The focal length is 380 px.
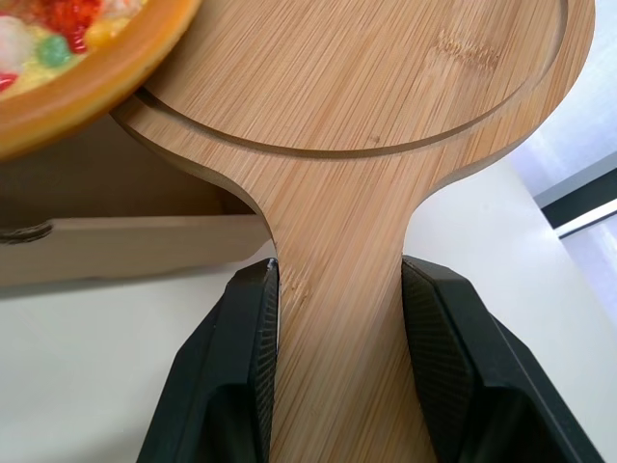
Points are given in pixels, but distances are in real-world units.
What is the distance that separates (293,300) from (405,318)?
0.090ft

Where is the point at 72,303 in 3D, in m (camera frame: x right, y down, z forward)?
(-0.085, 0.025, 0.132)

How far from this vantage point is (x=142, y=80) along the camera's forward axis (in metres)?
0.11

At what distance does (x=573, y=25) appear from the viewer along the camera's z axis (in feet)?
0.44

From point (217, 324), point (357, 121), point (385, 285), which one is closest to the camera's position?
point (217, 324)

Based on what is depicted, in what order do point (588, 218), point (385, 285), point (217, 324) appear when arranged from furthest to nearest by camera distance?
point (588, 218), point (385, 285), point (217, 324)

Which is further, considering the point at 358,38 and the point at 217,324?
the point at 358,38

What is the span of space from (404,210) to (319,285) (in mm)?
32

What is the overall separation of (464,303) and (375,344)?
26 mm

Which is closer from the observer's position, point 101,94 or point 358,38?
point 101,94

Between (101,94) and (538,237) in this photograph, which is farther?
(538,237)

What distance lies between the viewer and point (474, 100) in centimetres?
11.9

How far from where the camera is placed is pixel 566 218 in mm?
649

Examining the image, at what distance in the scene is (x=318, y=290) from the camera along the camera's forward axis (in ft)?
0.30

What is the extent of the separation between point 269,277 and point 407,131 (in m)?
0.06

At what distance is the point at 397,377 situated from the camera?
0.09 m

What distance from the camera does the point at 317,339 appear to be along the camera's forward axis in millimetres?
88

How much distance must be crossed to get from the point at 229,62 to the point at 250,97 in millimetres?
16

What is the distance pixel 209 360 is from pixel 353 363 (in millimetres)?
37

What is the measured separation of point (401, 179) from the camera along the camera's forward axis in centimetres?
10.8

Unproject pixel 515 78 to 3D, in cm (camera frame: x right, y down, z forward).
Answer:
(6.8, -5.2, 12.4)

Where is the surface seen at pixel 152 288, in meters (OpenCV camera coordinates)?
(-0.064, 0.022, 0.152)

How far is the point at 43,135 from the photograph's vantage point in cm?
9.3
